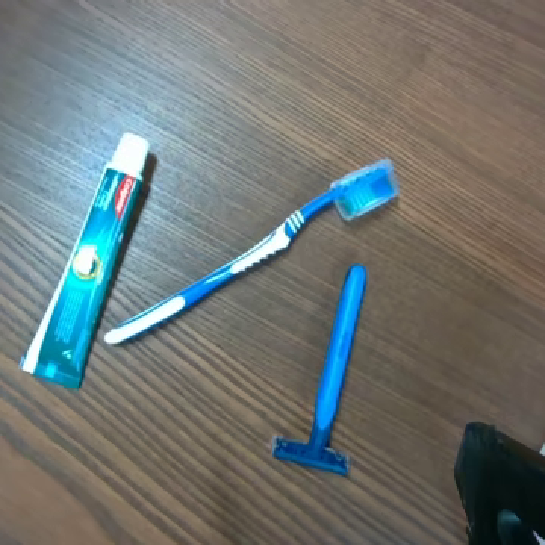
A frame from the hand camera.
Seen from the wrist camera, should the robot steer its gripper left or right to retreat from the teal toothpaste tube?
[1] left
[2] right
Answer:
2
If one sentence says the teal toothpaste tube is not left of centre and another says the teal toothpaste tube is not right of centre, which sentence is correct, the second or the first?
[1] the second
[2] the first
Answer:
1
